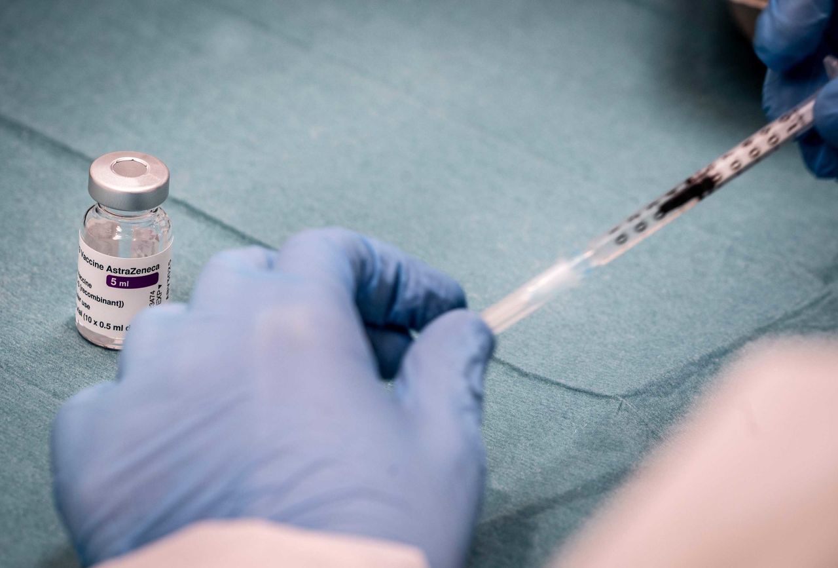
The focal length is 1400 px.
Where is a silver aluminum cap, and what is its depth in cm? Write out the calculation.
Position in the image: (128, 181)
Endpoints: (89, 179), (167, 184)
Apparent size = sqrt((167 - 89)**2 + (184 - 179)**2) = 78 px
Real size ~ 1.9 cm
Distance = focal length * real size / apparent size = 1400 * 1.9 / 78 = 34.1 cm
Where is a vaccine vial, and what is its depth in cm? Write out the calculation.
Position in the image: (122, 246)
Endpoints: (107, 346), (137, 152)
Apparent size = sqrt((137 - 107)**2 + (346 - 152)**2) = 196 px
Real size ~ 5.0 cm
Distance = focal length * real size / apparent size = 1400 * 5.0 / 196 = 35.7 cm
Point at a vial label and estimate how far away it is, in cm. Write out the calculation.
Position in the image: (118, 287)
Endpoints: (75, 307), (171, 265)
Apparent size = sqrt((171 - 75)**2 + (307 - 265)**2) = 105 px
Real size ~ 2.6 cm
Distance = focal length * real size / apparent size = 1400 * 2.6 / 105 = 34.7 cm
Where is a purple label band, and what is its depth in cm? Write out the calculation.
Position in the image: (132, 280)
Endpoints: (105, 281), (159, 278)
Apparent size = sqrt((159 - 105)**2 + (281 - 278)**2) = 54 px
Real size ~ 1.3 cm
Distance = focal length * real size / apparent size = 1400 * 1.3 / 54 = 33.7 cm
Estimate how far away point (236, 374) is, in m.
0.287
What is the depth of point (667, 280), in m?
0.431
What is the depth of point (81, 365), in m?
0.360
